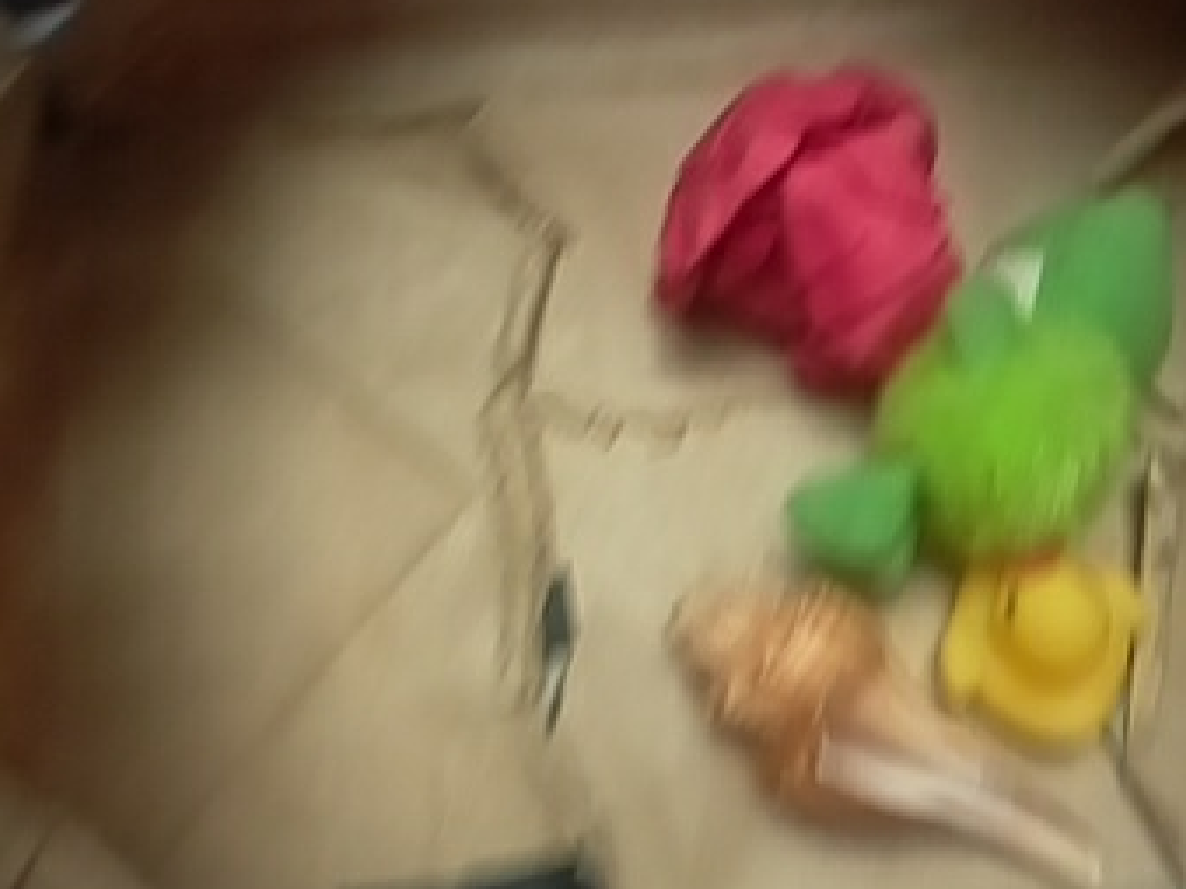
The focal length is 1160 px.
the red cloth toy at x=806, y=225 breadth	4.7 centimeters.
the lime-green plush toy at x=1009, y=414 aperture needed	3.7 centimeters.
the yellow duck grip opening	3.1 centimeters.
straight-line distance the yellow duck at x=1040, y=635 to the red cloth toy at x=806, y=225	7.5 centimeters.
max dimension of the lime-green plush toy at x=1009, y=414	7.4 centimeters.
